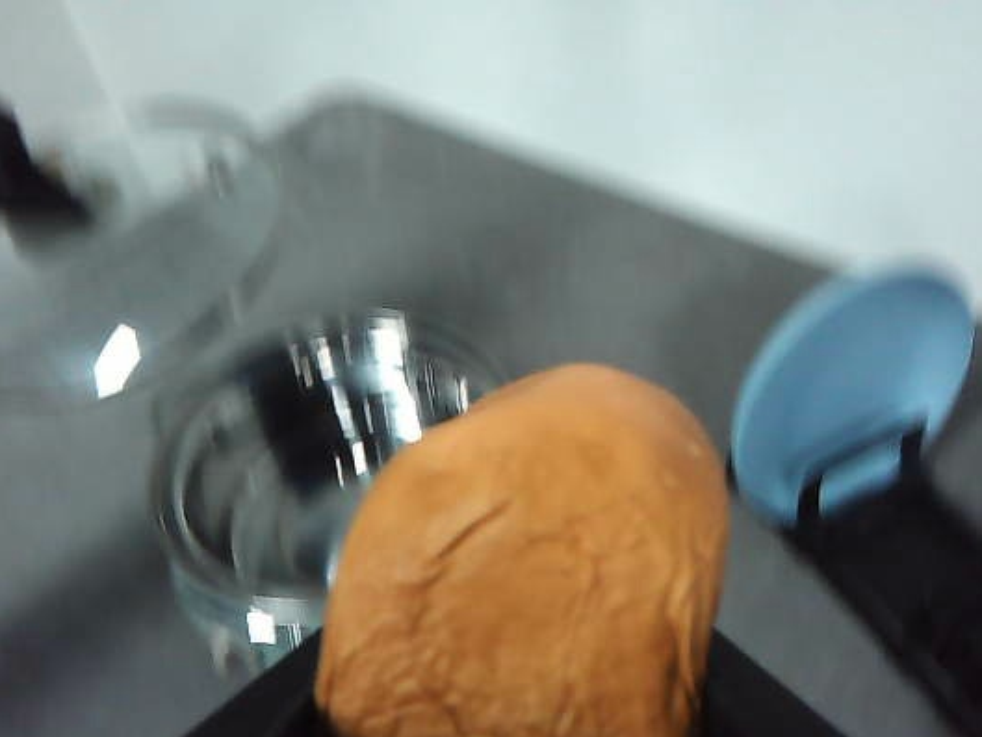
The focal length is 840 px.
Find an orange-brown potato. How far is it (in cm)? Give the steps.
Position in the image: (524, 594)
Edge pixels: (326, 605), (704, 665)
Apparent span = sqrt((704 - 326)**2 + (665 - 605)**2) = 383 px
Physical span ~ 4.2 cm
Distance = focal length * physical span / apparent span = 840 * 4.2 / 383 = 9.2 cm
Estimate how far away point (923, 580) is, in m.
0.59
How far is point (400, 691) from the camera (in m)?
0.09
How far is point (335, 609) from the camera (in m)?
0.09
